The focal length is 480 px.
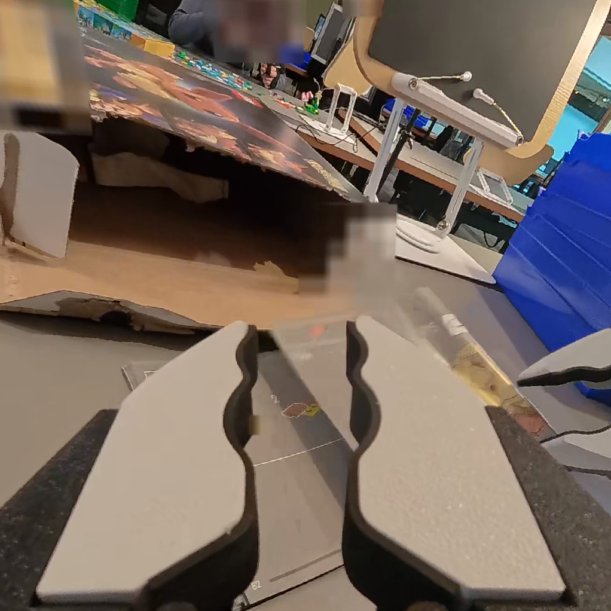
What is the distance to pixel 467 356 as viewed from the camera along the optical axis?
0.974 feet

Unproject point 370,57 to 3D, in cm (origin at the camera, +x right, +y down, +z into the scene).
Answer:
(7.1, -26.4, 56.3)

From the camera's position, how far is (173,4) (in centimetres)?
336.7

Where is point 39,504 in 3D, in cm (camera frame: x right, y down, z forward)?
(-4.1, 3.1, 7.1)

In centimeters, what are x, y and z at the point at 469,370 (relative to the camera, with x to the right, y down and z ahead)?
(10.0, 4.3, 29.1)

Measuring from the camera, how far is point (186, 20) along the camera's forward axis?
2106 mm

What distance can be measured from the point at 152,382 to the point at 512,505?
7.2 cm

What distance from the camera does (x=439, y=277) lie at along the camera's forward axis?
1.910ft

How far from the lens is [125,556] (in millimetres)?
63

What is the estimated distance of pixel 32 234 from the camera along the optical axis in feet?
0.88

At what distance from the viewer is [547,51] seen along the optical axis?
2.150 feet

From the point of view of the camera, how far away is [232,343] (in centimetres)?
11.3

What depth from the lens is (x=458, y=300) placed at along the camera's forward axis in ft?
1.79

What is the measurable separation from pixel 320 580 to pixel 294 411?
0.297ft
